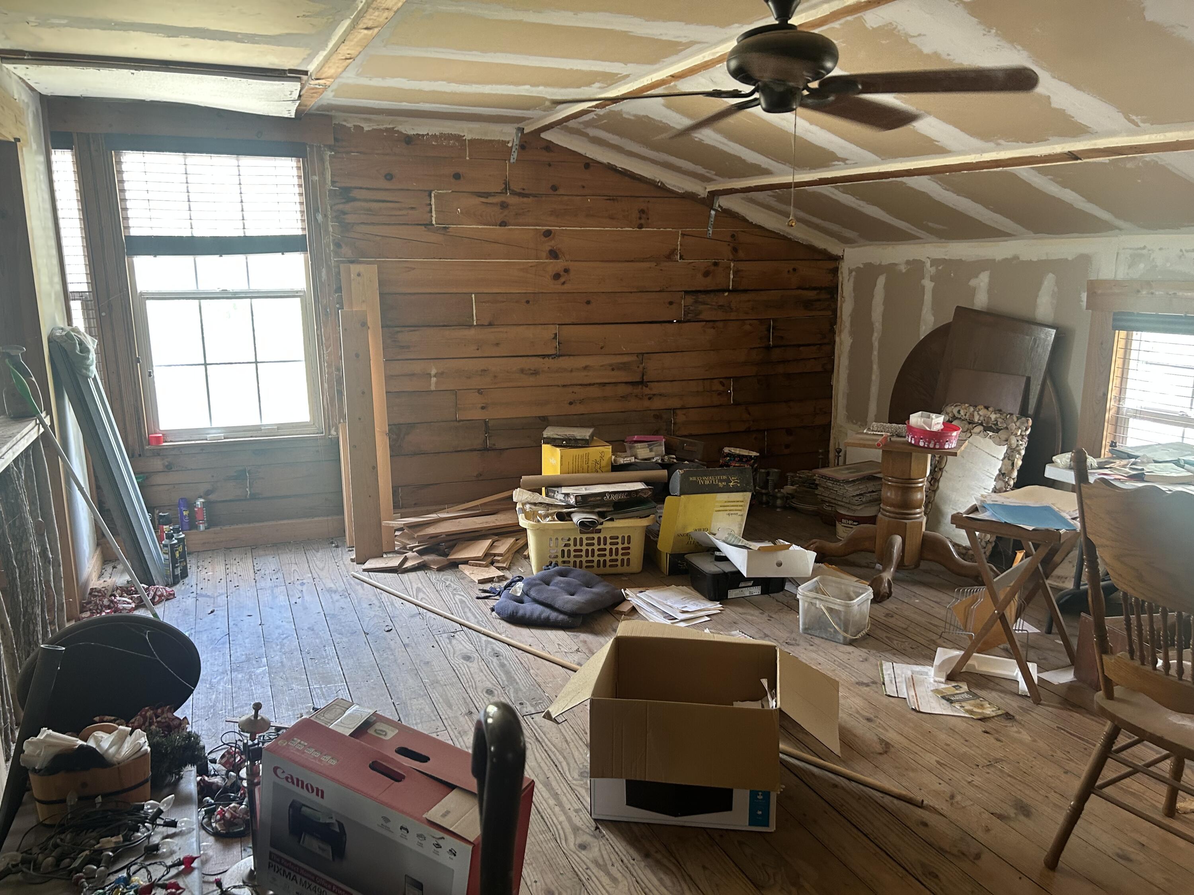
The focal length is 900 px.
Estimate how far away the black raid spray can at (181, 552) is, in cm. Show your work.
Opposite edges: (179, 530), (184, 579)
Physical size ~ 24.3 cm
Size in the image = sqrt((184 - 179)**2 + (579 - 530)**2) = 49 px
Distance = focal length * physical size / size in the image = 900 * 24.3 / 49 = 446.3 cm
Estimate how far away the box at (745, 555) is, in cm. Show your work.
Opposite edges: (692, 537), (815, 554)
Physical size ~ 59.1 cm
Size in the image = sqrt((815 - 692)**2 + (554 - 537)**2) = 124 px
Distance = focal length * physical size / size in the image = 900 * 59.1 / 124 = 429.0 cm
